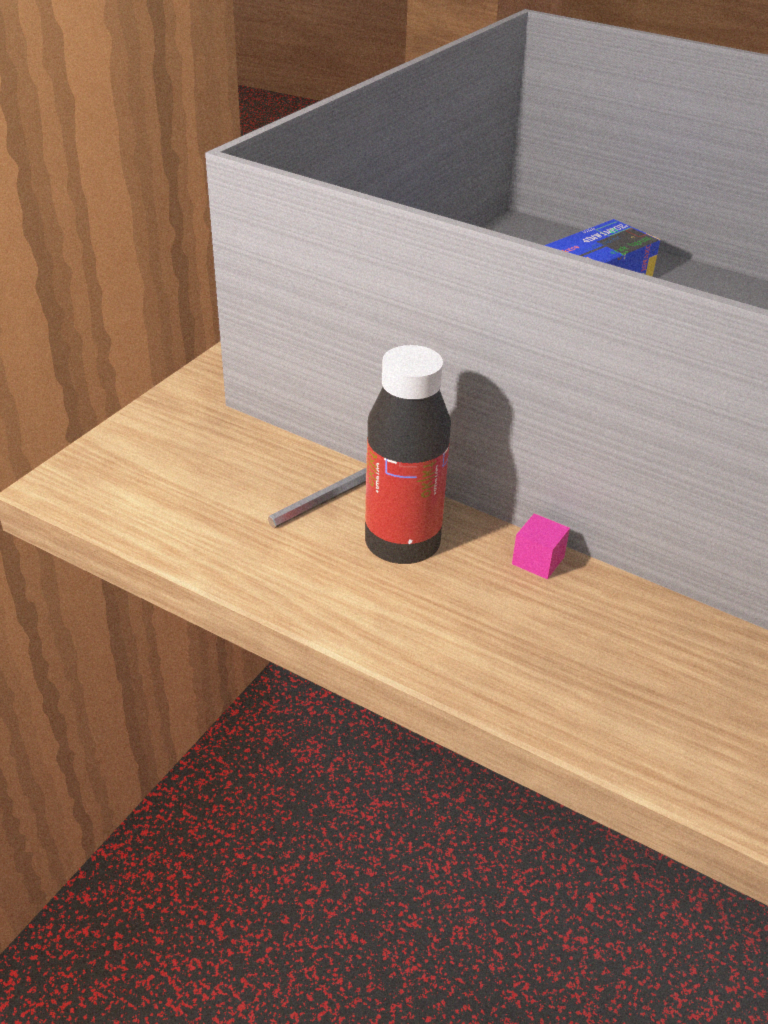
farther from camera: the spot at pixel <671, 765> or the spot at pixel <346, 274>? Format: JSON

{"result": "spot at pixel <346, 274>"}

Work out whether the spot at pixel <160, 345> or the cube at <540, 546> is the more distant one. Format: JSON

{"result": "spot at pixel <160, 345>"}

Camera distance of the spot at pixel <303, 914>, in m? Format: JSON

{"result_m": 1.399}

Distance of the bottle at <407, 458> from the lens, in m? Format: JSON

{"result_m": 0.523}

